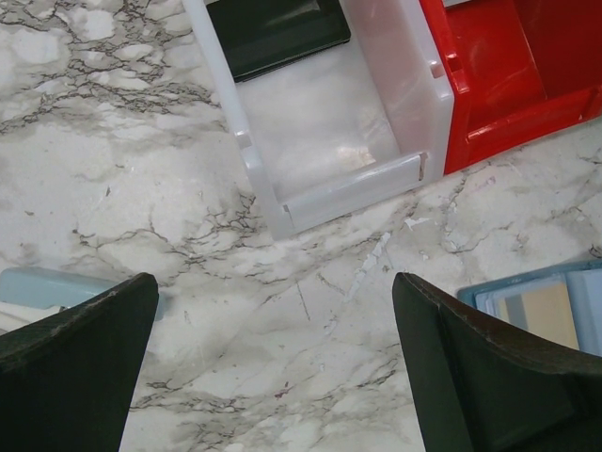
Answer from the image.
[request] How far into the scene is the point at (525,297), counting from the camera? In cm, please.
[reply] In camera coordinates, the point at (525,297) has a depth of 29.5 centimeters.
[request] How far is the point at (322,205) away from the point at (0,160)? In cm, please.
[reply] The segment joining the point at (322,205) and the point at (0,160) has a length of 22.5 centimeters.
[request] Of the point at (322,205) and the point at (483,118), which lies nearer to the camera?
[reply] In the depth comparison of the point at (322,205) and the point at (483,118), the closer one is the point at (322,205).
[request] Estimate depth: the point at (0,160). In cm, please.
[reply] The point at (0,160) lies at roughly 27.7 centimeters from the camera.
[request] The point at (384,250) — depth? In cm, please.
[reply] The distance between the lens and the point at (384,250) is 29.8 centimeters.
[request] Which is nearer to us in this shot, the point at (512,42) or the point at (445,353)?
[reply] Of the point at (512,42) and the point at (445,353), the one in front from the camera's view is the point at (445,353).
